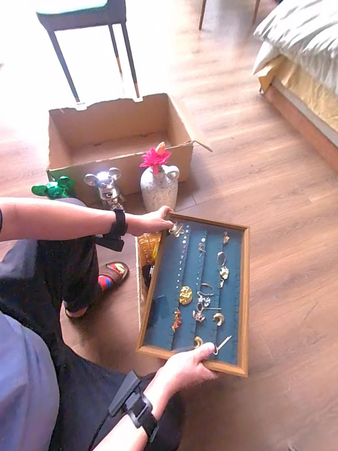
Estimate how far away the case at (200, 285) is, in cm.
46.8
